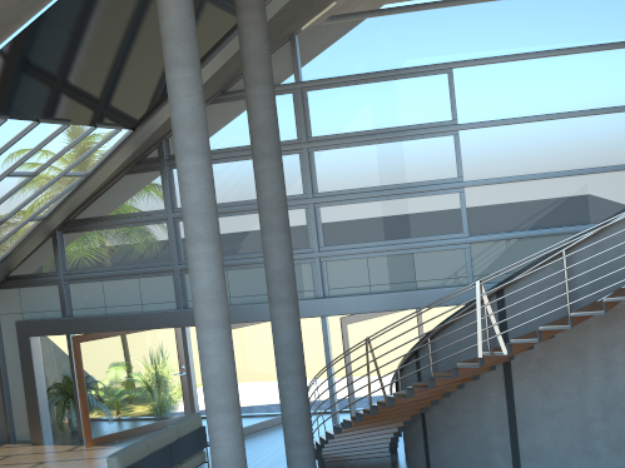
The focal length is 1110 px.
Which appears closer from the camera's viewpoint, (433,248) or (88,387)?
(433,248)

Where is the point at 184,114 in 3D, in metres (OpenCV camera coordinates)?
(-1.33, -1.25, 11.84)

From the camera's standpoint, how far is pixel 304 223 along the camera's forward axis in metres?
18.2

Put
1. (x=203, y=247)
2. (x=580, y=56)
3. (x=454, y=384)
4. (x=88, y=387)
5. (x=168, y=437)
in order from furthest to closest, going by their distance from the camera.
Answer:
(x=88, y=387) → (x=580, y=56) → (x=168, y=437) → (x=454, y=384) → (x=203, y=247)

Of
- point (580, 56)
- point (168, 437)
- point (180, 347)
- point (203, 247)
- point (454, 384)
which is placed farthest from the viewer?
point (180, 347)

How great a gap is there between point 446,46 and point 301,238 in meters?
3.84

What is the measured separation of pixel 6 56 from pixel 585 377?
7348 mm

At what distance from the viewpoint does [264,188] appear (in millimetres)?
14085

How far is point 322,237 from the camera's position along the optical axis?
1808cm

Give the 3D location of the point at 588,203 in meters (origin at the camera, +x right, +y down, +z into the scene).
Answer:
(4.29, -0.48, 17.12)

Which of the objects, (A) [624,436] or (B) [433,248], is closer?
(A) [624,436]

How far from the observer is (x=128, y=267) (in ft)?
63.7

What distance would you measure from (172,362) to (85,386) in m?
1.86

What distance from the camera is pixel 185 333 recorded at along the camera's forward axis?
62.3ft

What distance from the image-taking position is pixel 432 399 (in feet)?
43.6

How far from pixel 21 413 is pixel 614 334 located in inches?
497

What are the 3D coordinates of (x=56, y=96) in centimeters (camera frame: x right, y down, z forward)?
(-325, -174, 1455)

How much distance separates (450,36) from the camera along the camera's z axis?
17429 millimetres

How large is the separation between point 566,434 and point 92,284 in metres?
10.2

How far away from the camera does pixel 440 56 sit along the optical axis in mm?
17481

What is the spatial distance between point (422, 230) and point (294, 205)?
2147mm

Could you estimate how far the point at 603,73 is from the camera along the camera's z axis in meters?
17.0

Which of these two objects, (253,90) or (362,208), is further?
(362,208)
